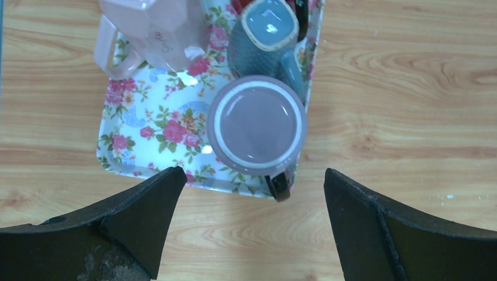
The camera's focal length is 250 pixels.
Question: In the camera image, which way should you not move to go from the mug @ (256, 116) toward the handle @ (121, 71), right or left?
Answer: Right

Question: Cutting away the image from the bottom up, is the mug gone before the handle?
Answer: Yes

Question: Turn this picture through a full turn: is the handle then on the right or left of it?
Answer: Left

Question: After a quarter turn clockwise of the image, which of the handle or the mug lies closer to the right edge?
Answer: The handle

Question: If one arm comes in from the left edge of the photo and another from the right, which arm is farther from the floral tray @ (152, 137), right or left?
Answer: Right

